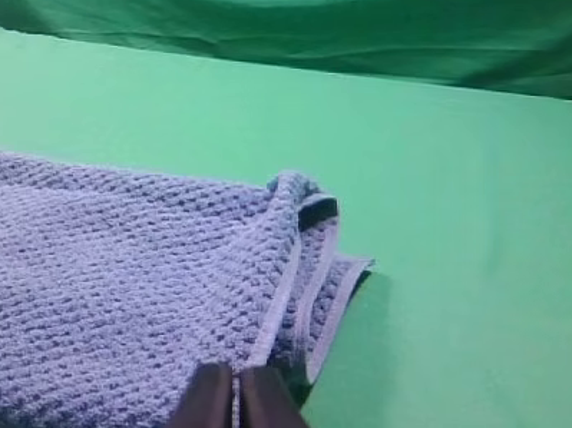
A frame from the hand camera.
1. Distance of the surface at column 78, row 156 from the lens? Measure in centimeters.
60.4 centimeters
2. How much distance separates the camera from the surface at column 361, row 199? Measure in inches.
21.2 inches
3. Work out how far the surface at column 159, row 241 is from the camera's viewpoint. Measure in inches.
17.7 inches
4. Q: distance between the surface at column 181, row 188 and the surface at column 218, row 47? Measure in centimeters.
41.3 centimeters
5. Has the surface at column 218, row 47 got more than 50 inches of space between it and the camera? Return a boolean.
False
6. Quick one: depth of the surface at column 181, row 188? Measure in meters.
0.500 meters
